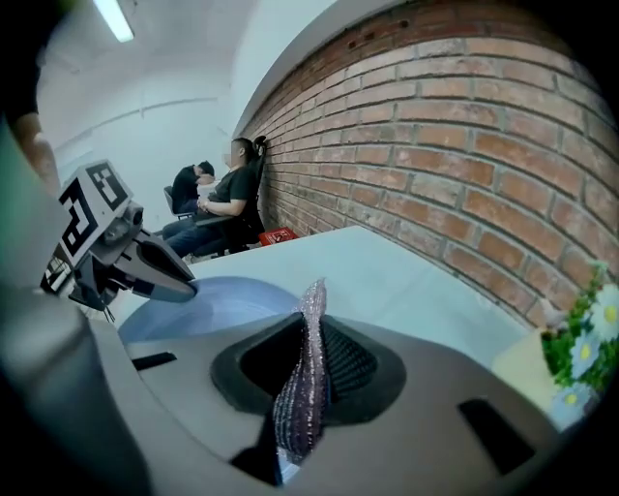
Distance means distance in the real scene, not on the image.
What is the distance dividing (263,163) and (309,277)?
36.37 inches

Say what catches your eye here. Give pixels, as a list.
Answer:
- silver glittery scrubber (303,388)

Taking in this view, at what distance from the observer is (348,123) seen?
1.241 ft

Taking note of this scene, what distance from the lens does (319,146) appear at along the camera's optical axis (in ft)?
1.705

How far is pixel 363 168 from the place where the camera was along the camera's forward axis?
390 mm

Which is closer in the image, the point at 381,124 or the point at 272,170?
the point at 381,124

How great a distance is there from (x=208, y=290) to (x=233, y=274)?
0.068 metres

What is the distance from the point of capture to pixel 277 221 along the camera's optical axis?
1119 mm

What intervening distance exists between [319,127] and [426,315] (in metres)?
0.661

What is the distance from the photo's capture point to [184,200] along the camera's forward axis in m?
1.548

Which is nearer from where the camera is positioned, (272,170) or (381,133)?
(381,133)

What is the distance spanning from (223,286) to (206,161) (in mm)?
2281

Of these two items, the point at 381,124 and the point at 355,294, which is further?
the point at 381,124

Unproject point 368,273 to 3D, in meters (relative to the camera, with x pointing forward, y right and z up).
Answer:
(0.253, 0.105, -0.052)

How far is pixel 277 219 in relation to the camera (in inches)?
43.67

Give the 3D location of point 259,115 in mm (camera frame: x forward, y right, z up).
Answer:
(1013, -455, 1142)

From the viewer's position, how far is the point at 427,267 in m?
0.268

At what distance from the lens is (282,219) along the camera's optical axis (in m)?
1.003
